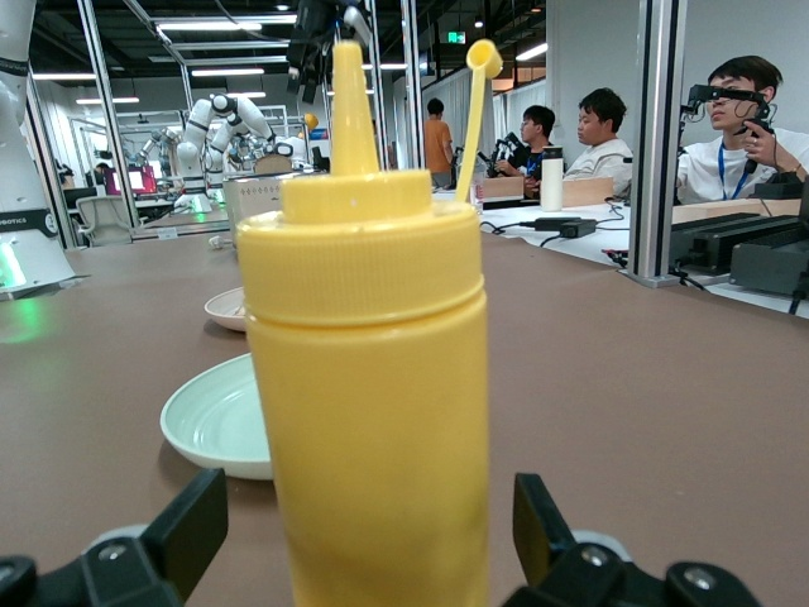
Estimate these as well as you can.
sideways offset of the mint-green plate @ x=216, y=419 from fingertips ... Left by 0.127 m.
pixel of the yellow squeeze bottle ... x=368, y=381
